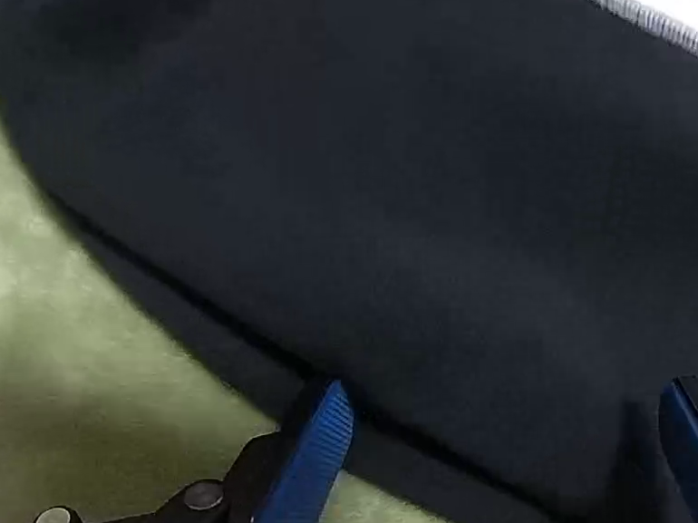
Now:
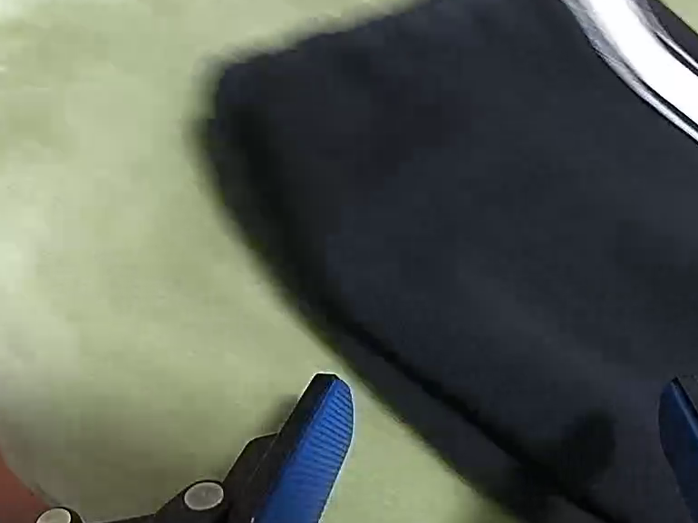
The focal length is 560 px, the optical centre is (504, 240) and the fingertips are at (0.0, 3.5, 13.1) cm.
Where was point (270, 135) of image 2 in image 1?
[44, 23]
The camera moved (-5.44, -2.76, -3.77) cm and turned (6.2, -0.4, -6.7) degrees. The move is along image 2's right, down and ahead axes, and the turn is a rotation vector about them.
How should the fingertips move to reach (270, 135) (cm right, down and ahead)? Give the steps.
In image 1: (44, 23)
Lens distortion: too large to triangulate
Depth by eye ≈ 15.0 cm
Right of the camera ≈ -6.8 cm
Down from the camera ≈ -3.0 cm
From the fingertips = (right, down, depth) − fingertips = (-6.8, -3.0, 15.0) − (0.0, 3.5, 13.1) = (-6.8, -6.5, 1.9) cm
Between the fingers? no
